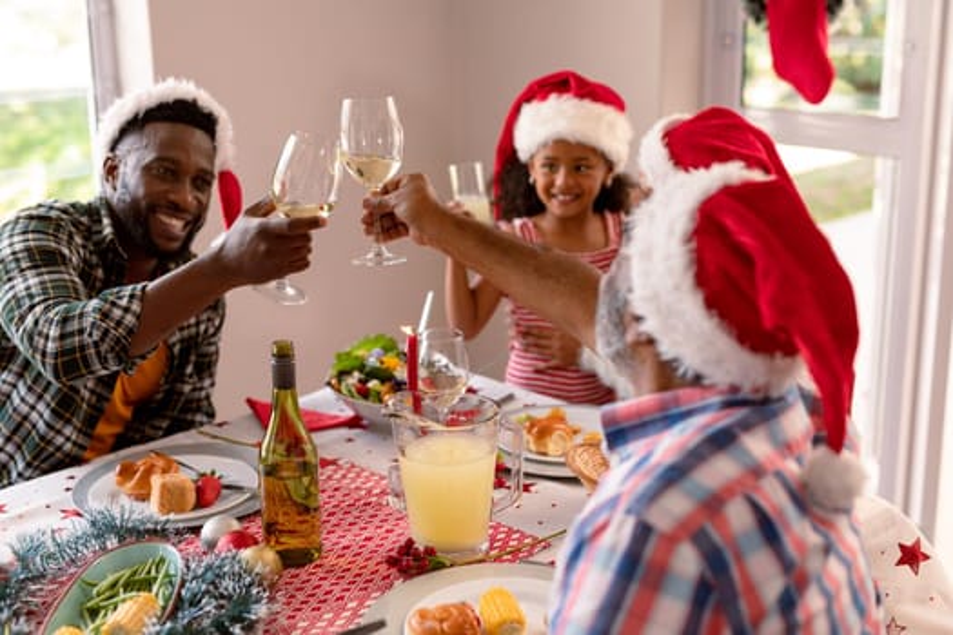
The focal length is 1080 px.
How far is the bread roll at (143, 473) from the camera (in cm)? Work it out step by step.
Edge pixels: (123, 493), (165, 454)
Actual size ≈ 8.0 cm
Size in pixels = sqrt((165 - 123)^2 + (493 - 454)^2) = 57 px
Distance from the camera = focal length * actual size / size in pixels = 1080 * 8.0 / 57 = 151.6 cm
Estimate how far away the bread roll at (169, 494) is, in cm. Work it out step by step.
Edge pixels: (149, 495), (196, 495)
Actual size ≈ 6.1 cm
Size in pixels = 196 - 149 = 47 px
Distance from the camera = focal length * actual size / size in pixels = 1080 * 6.1 / 47 = 140.2 cm
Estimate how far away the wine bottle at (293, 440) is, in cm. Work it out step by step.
Edge pixels: (282, 338), (295, 567)
Actual size ≈ 28.5 cm
Size in pixels = sqrt((295 - 282)^2 + (567 - 338)^2) = 229 px
Distance from the camera = focal length * actual size / size in pixels = 1080 * 28.5 / 229 = 134.4 cm
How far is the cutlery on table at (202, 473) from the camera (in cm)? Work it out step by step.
Edge pixels: (174, 461), (245, 491)
Actual size ≈ 10.9 cm
Size in pixels = sqrt((245 - 174)^2 + (491 - 461)^2) = 77 px
Distance from the camera = focal length * actual size / size in pixels = 1080 * 10.9 / 77 = 152.9 cm
